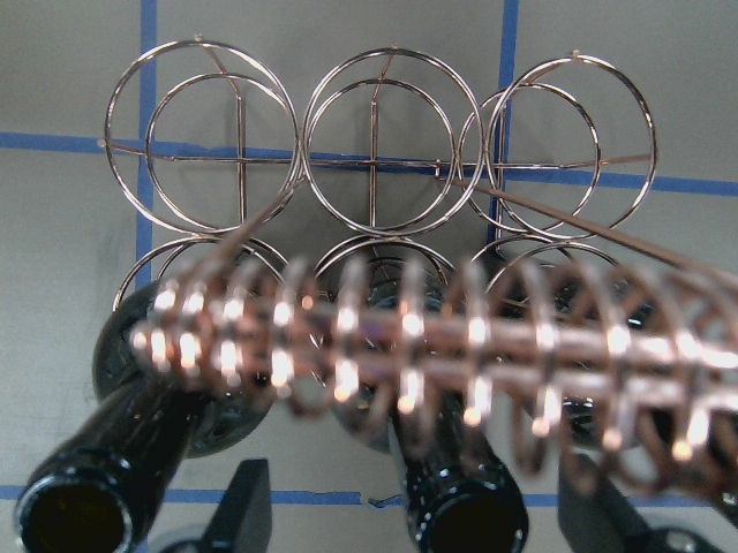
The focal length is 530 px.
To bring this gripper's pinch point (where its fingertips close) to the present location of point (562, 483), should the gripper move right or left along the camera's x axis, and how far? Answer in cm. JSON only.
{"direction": "right", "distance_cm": 4.0}

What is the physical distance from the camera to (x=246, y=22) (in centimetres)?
34.0

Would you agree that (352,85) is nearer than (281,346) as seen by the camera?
No

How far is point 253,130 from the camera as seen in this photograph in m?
0.348

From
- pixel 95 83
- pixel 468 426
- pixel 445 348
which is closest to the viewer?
pixel 445 348

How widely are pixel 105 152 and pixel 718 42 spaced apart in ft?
1.378

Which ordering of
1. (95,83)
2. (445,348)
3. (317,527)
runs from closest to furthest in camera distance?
(445,348) → (95,83) → (317,527)

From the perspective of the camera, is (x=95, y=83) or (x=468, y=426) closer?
(x=468, y=426)

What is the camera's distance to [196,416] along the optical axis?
0.492ft

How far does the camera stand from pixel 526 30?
35.5cm

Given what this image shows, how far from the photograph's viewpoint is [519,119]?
36.1cm

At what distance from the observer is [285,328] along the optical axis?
0.121 meters

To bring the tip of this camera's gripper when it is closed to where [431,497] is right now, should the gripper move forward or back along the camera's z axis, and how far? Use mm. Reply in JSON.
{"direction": "back", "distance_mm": 36}

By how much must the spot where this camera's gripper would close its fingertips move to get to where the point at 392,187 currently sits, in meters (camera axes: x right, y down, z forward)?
(0.001, -0.118, 0.199)

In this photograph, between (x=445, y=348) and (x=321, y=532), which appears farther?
(x=321, y=532)

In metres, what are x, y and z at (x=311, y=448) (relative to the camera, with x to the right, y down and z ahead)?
(-0.045, 0.124, 0.376)

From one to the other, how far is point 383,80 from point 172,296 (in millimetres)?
239

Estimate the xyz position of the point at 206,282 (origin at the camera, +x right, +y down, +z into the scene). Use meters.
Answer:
(-0.049, 0.003, 0.155)

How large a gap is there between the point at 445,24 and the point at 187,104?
0.176 meters

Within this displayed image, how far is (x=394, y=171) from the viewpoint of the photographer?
358mm

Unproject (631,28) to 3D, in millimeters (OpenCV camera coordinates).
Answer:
(173, -167, 360)

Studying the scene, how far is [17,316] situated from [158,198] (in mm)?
122

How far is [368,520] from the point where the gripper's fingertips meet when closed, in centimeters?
25.6

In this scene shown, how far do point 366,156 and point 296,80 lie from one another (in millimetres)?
66

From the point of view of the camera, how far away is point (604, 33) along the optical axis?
1.178ft

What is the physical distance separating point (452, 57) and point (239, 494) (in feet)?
1.021

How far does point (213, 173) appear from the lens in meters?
0.349
